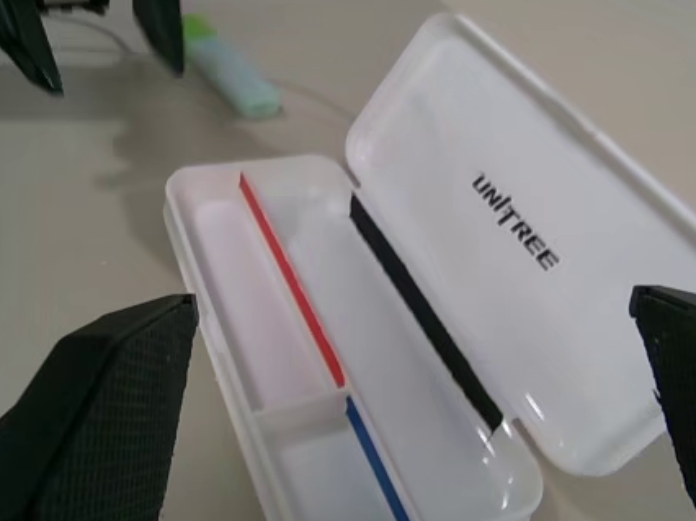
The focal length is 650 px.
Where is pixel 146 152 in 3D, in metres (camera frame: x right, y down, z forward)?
(-0.107, -0.058, 0.347)

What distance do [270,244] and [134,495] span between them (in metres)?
0.230

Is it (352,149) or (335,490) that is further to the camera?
(352,149)

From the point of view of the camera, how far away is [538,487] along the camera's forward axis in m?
0.223

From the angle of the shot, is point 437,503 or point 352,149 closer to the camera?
point 437,503

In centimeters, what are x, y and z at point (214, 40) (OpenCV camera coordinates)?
(-8.9, -14.8, 43.4)

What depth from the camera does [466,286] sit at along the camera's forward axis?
0.271 meters

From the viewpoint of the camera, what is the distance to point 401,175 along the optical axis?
0.314 meters

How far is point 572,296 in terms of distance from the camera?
232 millimetres

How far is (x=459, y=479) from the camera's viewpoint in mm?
227

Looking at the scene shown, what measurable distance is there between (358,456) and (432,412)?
0.114ft

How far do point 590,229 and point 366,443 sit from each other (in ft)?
0.366

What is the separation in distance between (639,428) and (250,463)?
0.130 m

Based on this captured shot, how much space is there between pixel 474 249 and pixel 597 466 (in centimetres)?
9.9

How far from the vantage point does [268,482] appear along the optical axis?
0.214 metres

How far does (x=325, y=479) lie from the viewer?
0.726ft

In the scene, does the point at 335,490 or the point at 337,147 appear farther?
the point at 337,147

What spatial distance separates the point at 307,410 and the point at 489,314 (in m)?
0.082

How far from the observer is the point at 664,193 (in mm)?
213

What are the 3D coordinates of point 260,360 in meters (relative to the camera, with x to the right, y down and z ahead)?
(-0.034, 0.039, 0.256)

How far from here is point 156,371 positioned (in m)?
0.084
